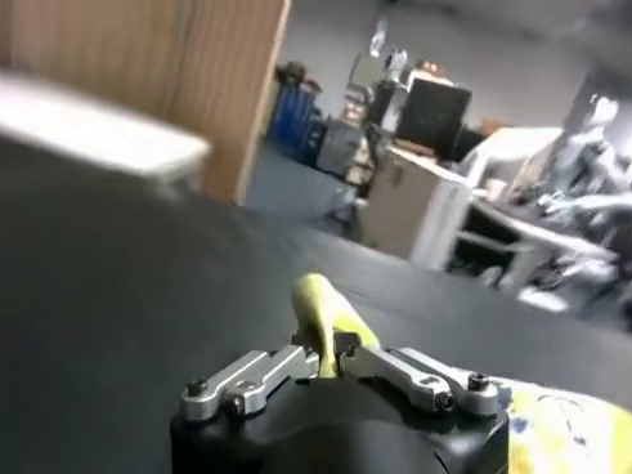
How far away does the surface at <455, 90> sit from the point where this was shot? Measure in meters. Digits only. 2.10
From where this photo was taken, how far away is the surface at <43, 206>? Measure in meters. Digits only. 0.41
i need the depth for the surface at <200, 170>
Measure in meters. Digits only. 1.17
quick q: the surface at <476, 255> under 2m from the cam? Nope
Depth reading at the surface at <469, 357>? Measure in meters. Digits only. 0.41
Which is nearer to us in this shot, the surface at <493, 113> or the surface at <399, 192>? surface at <399, 192>
What's the straight distance from the surface at <493, 113> over to the surface at <455, 90>? Measure in meters. Digits only. 5.41
